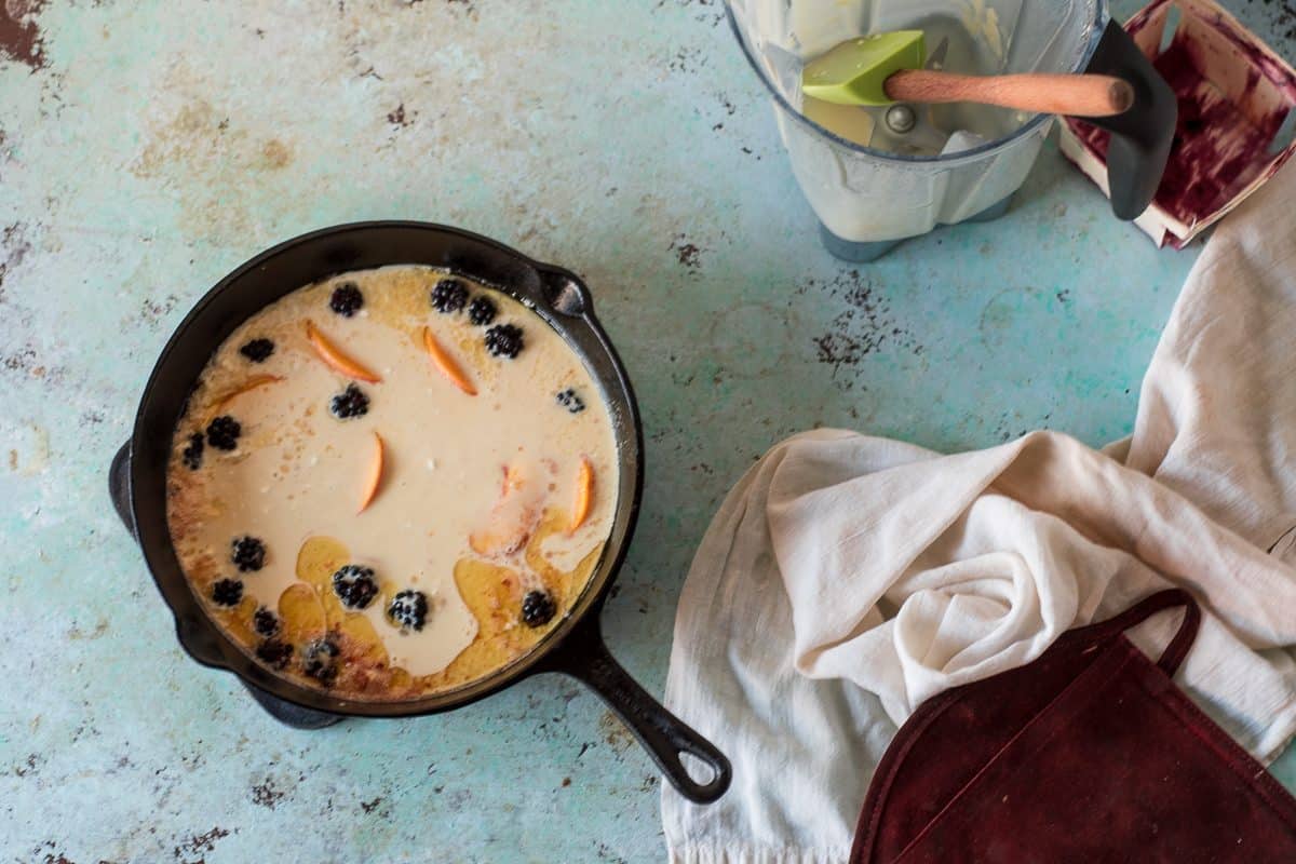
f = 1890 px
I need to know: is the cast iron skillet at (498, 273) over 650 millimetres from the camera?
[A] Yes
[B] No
[A]
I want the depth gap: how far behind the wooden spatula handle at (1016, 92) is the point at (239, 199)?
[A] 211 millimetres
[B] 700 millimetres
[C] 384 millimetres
[A]
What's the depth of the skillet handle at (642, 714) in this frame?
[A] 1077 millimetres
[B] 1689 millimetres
[A]
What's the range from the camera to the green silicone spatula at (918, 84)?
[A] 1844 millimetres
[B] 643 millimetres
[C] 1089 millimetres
[C]
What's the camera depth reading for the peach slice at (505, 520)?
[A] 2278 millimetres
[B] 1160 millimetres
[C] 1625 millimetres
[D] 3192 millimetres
[B]
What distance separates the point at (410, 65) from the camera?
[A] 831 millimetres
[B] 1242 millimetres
[B]
